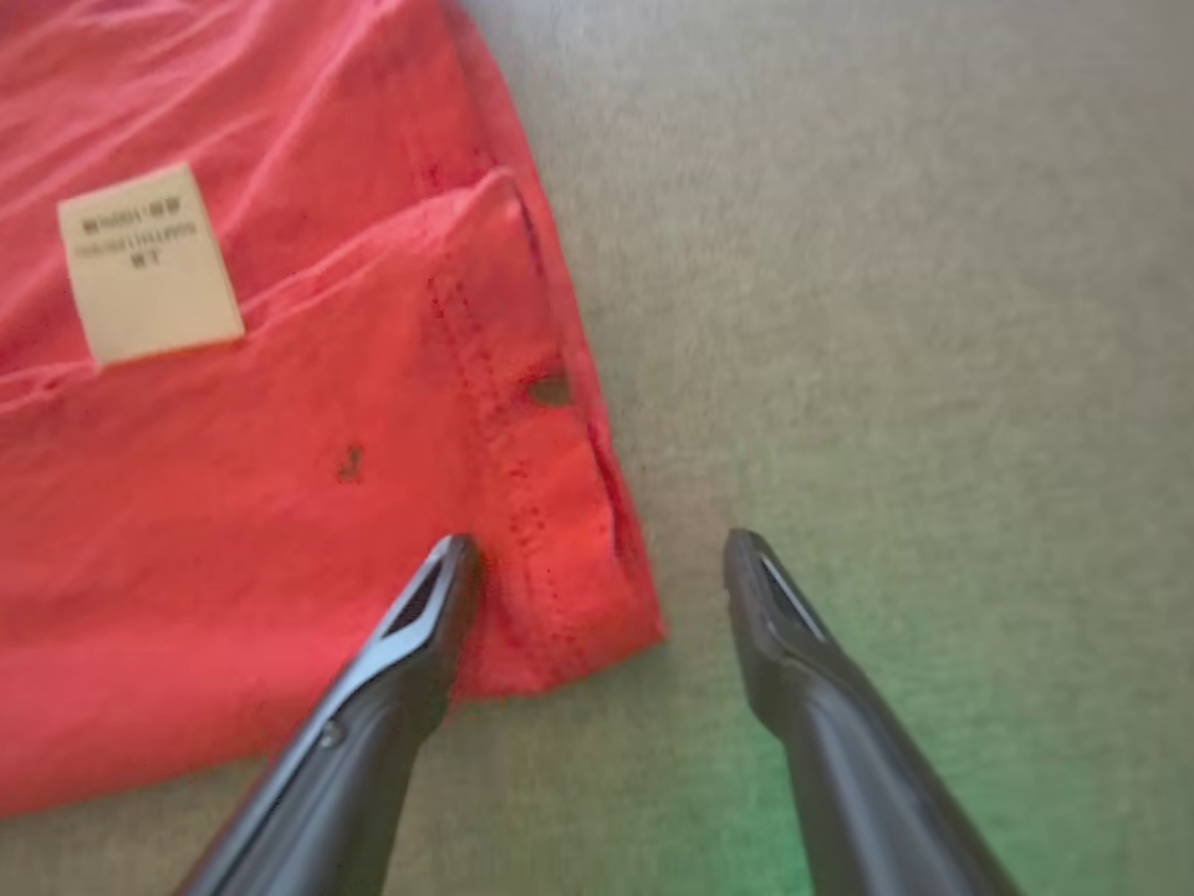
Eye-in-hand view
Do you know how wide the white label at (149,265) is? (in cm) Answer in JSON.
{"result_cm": 2.9}
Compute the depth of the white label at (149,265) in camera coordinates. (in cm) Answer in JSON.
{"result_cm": 11.4}
